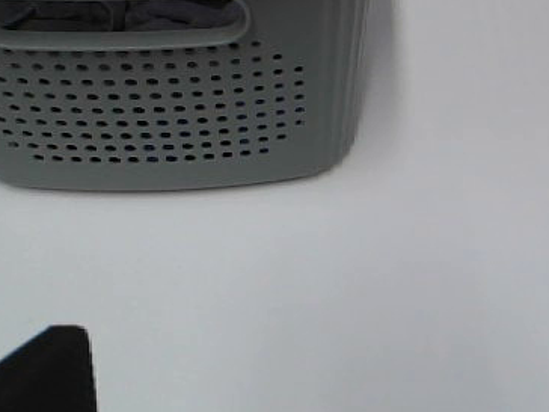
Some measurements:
(1) I want to know how far the spot at (329, 97) is from the camera.
Solution: About 39.2 cm from the camera.
(2) I want to know how far the spot at (335, 56) is from the camera.
Solution: About 36.8 cm from the camera.
(3) I want to know how far the spot at (101, 12) is from the camera.
Solution: About 36.2 cm from the camera.
(4) I want to know how far the spot at (264, 193) is from the camera.
Solution: About 44.6 cm from the camera.
(5) I want to know how far the spot at (285, 196) is from the camera.
Solution: About 44.3 cm from the camera.
(6) I want to know how far the spot at (512, 159) is from the camera.
Solution: About 45.4 cm from the camera.
(7) Depth reading at the spot at (548, 195)?
Solution: Depth: 43.6 cm.
(8) If you stretched a string from the spot at (285, 196) straight to the spot at (548, 195), how long would it be?
Solution: My estimate is 15.8 cm.
